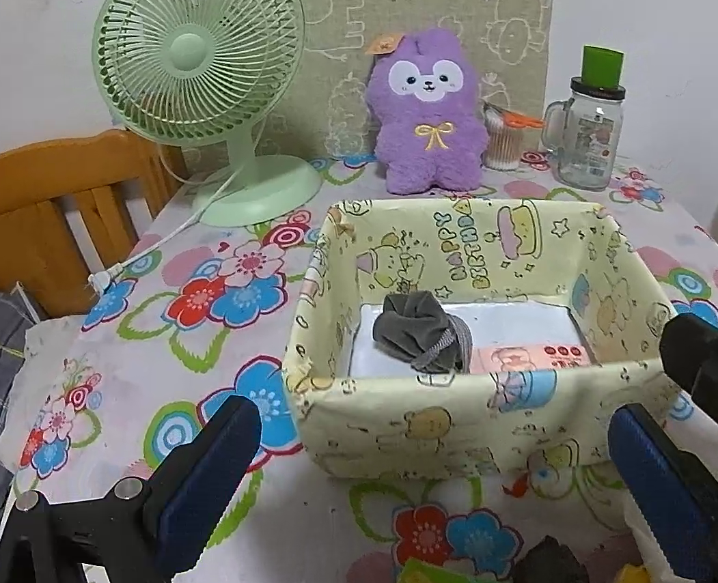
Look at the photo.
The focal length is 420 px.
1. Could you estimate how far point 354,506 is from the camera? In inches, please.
8.6 in
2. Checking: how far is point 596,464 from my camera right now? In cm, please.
21.4 cm
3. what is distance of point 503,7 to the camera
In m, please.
0.457 m
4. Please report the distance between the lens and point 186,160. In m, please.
0.622 m
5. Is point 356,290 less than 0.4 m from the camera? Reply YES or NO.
YES
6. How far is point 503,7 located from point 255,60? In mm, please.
359 mm
